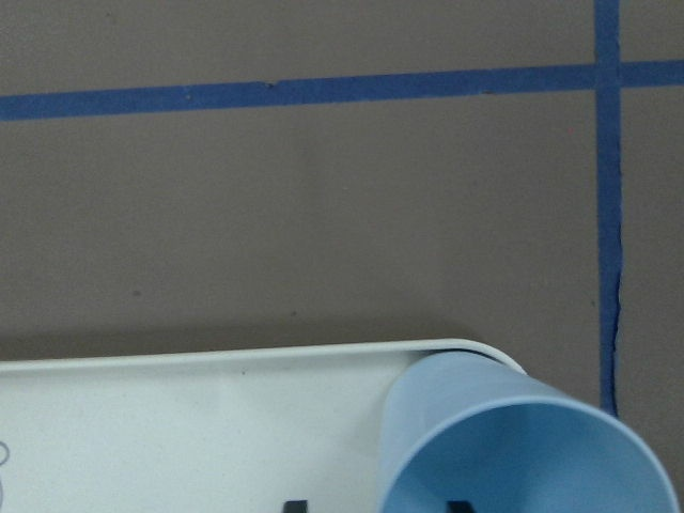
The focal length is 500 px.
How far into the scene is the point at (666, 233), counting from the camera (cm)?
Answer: Its depth is about 20.2 centimetres.
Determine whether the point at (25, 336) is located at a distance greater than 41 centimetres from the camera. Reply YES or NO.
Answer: NO
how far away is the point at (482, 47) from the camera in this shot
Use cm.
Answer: About 19.7 centimetres from the camera.
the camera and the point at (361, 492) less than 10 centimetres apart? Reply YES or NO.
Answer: NO
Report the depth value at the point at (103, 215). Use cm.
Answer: Around 20.2 centimetres.
